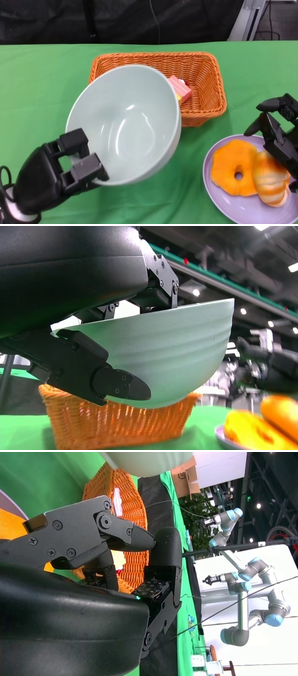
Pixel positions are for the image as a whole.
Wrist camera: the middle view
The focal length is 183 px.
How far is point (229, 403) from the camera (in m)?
1.757
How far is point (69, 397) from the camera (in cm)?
23.3
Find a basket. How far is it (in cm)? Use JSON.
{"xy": [116, 424], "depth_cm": 27.9}
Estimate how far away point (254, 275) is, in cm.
417.1
